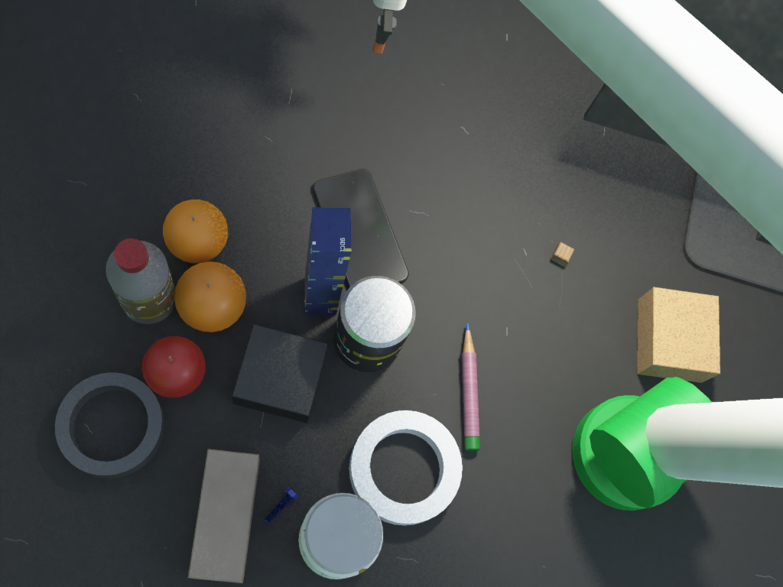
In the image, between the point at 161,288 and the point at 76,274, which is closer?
the point at 161,288

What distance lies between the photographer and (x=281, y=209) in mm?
1022

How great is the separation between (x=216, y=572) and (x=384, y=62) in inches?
24.28

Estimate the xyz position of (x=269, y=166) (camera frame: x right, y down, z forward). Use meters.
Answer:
(-0.139, -0.145, 1.037)

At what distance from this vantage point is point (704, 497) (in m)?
0.98

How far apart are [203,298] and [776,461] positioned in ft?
1.78

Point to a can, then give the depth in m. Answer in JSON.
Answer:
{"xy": [373, 323], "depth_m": 0.878}

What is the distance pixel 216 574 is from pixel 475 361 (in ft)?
1.13

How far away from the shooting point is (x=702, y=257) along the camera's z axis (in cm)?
105.9

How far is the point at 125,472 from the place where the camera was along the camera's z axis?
2.938ft

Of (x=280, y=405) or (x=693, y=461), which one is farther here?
(x=280, y=405)

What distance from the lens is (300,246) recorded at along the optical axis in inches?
39.81

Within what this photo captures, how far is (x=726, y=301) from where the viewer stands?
105.7 centimetres

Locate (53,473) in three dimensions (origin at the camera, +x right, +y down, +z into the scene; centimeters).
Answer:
(-33.6, 17.9, 90.2)

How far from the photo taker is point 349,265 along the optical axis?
39.47 inches

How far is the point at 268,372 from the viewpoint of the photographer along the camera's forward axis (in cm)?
92.0

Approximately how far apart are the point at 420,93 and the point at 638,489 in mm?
522

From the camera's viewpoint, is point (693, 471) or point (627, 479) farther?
point (627, 479)
